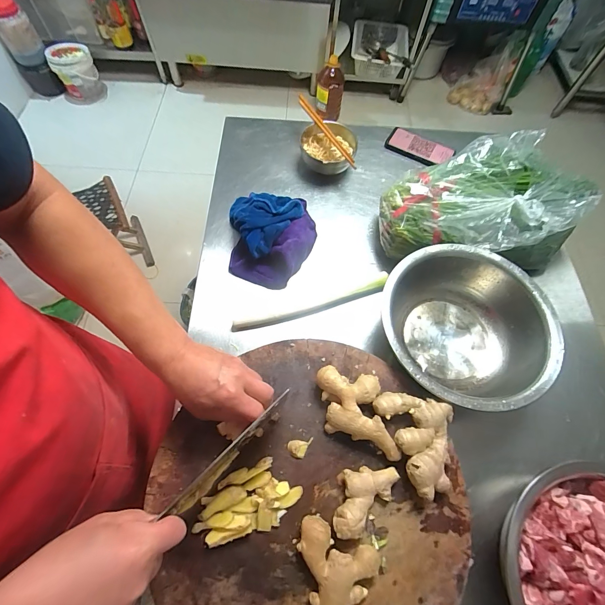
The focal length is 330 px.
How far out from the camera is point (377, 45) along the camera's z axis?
7.054 feet

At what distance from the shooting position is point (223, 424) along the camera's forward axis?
1.492 ft

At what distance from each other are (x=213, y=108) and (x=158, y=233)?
1004 millimetres

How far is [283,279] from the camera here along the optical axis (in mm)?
645

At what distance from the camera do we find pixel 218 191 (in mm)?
754

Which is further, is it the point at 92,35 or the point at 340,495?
the point at 92,35

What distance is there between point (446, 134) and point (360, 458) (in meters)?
0.893

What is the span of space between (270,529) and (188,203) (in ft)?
5.954

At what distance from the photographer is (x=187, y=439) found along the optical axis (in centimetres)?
46.5

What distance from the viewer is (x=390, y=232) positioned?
631 mm

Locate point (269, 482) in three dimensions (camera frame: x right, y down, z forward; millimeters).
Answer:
(-43, 238, 432)

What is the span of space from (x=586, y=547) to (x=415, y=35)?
103.48 inches

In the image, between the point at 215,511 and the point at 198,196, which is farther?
the point at 198,196

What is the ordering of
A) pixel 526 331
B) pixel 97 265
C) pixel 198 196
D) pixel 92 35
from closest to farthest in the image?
pixel 97 265
pixel 526 331
pixel 198 196
pixel 92 35

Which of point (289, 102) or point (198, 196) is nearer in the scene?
point (198, 196)

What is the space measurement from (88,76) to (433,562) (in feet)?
9.361

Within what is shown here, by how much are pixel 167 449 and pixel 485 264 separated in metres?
0.604

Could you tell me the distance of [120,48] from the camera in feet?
6.874

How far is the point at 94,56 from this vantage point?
83.23 inches

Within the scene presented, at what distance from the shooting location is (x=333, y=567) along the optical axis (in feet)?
1.270

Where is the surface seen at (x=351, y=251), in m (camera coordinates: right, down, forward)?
(0.108, -0.113, 0.724)

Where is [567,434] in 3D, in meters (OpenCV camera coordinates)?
(0.455, 0.228, 0.562)

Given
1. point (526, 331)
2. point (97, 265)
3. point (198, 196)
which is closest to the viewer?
point (97, 265)
